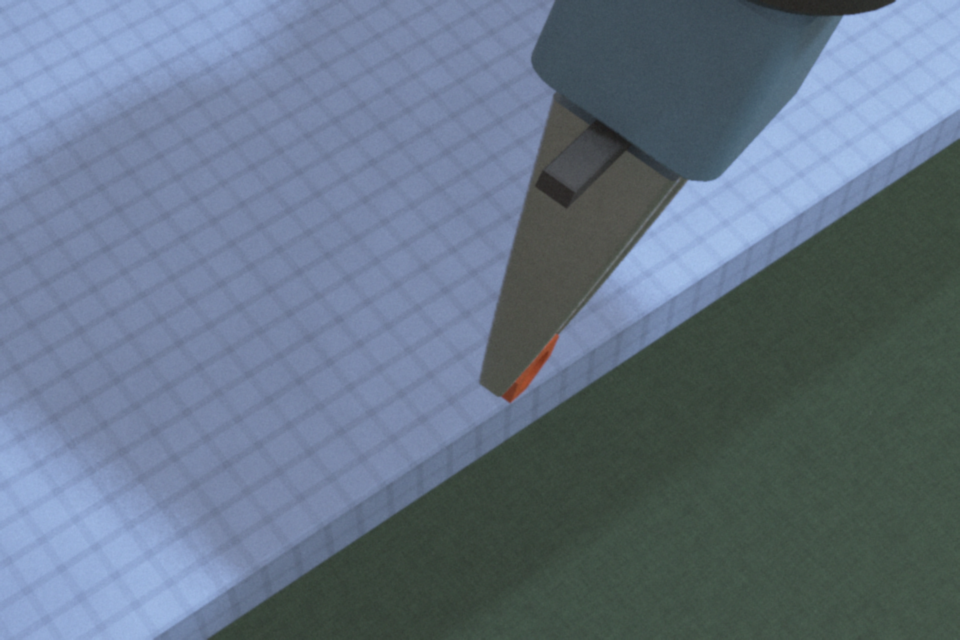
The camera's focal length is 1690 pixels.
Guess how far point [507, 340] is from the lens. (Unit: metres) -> 0.420 m
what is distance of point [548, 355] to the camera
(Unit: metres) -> 0.452 m
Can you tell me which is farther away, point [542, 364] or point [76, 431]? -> point [76, 431]
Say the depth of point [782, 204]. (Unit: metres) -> 0.666 m
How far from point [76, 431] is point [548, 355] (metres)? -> 0.227 m
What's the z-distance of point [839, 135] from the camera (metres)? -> 0.685 m
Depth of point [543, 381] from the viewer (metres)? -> 0.623 m
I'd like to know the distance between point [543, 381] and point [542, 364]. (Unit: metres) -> 0.170 m
